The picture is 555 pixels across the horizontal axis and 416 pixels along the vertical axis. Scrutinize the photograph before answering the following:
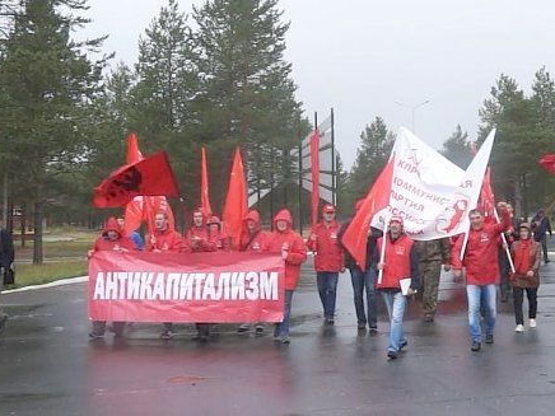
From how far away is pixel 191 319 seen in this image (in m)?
10.8

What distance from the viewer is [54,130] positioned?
23344 millimetres

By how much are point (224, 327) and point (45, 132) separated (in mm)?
13038

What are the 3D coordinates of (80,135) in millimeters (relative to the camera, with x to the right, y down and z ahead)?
(-6144, -2267, 24648)

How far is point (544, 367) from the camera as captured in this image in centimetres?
844

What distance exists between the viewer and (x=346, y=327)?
38.5 feet

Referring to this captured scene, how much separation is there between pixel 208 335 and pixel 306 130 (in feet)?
146

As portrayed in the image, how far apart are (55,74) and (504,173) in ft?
165

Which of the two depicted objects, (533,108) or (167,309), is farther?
(533,108)

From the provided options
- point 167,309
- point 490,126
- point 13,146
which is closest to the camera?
point 167,309

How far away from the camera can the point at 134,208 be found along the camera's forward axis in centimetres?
1542

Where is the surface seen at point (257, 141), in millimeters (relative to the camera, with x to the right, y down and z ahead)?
(-1119, -3749, 44832)

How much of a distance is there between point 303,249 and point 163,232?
7.23ft

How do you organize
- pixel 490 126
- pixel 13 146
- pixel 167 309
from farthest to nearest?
pixel 490 126 > pixel 13 146 > pixel 167 309

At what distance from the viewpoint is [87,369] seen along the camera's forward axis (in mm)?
8752

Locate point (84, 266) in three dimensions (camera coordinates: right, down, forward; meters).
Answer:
(-7.28, 2.21, 29.79)

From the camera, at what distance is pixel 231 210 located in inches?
524

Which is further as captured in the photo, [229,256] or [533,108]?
[533,108]

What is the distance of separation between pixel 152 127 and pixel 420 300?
3081 centimetres

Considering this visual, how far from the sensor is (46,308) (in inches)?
594

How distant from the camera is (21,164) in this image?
2322cm

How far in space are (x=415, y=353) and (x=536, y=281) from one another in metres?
2.94

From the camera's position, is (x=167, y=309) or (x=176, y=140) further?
(x=176, y=140)
